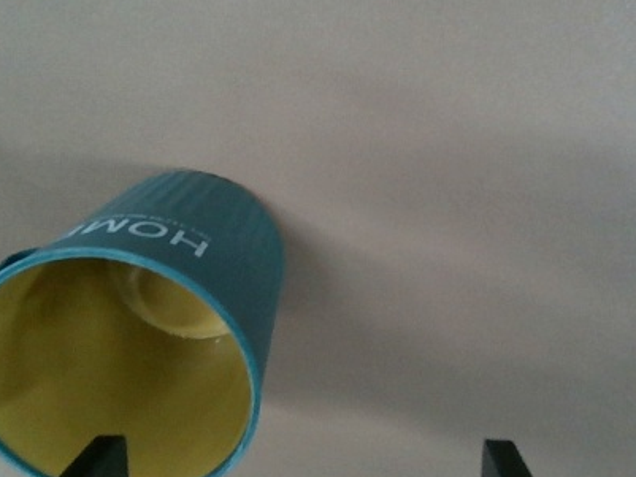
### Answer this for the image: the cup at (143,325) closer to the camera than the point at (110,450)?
No

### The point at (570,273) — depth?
0.250m

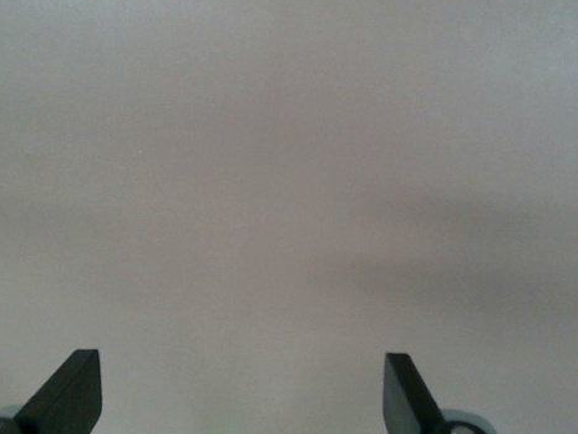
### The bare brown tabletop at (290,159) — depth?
0.567m

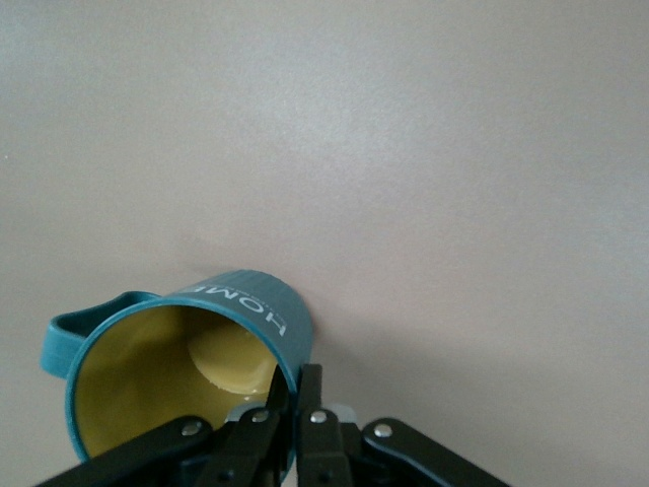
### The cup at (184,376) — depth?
0.208m

